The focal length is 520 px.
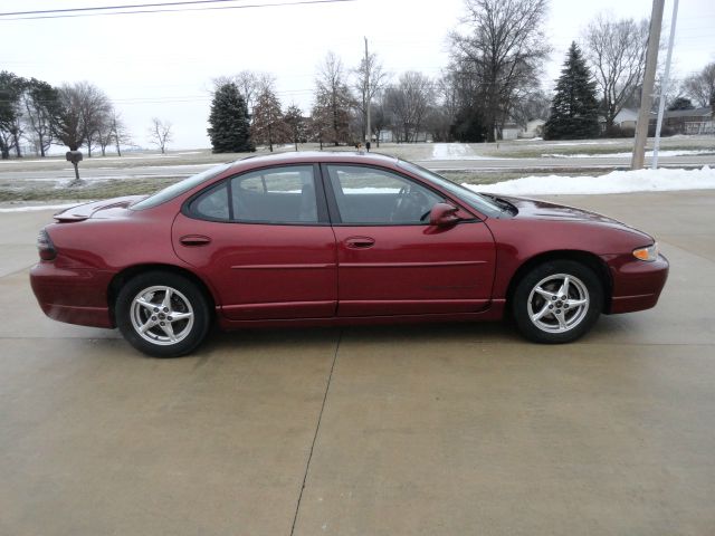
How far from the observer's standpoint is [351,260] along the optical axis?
3641 mm

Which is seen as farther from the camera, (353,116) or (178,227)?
(353,116)

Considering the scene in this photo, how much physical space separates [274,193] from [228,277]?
71cm

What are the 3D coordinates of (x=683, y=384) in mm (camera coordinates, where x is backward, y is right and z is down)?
(-3258, 2032, 729)

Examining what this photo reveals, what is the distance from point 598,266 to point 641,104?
38.1 ft

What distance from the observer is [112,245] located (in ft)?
11.9

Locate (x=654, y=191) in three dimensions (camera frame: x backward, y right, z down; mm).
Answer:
(-11336, 6441, -1662)

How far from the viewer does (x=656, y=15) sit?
41.0 feet

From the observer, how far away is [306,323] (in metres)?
3.80

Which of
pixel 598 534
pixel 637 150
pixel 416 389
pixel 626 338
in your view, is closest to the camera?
pixel 598 534

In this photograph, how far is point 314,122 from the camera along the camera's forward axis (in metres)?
45.4

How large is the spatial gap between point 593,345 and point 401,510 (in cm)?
227

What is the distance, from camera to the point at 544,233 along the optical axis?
3.69 metres

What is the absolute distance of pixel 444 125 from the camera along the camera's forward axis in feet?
247

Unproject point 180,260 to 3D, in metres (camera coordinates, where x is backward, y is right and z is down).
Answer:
(-3.60, -1.22, -0.05)

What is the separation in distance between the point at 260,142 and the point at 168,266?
43621 millimetres

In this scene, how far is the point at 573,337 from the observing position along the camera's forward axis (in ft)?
12.7

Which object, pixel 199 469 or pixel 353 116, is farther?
pixel 353 116

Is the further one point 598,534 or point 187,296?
point 187,296

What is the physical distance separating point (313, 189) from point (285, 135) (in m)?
42.9

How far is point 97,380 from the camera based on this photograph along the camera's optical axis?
3.53 meters

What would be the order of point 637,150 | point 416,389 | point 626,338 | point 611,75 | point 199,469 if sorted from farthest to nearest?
point 611,75 → point 637,150 → point 626,338 → point 416,389 → point 199,469

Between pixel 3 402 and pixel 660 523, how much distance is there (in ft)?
11.9
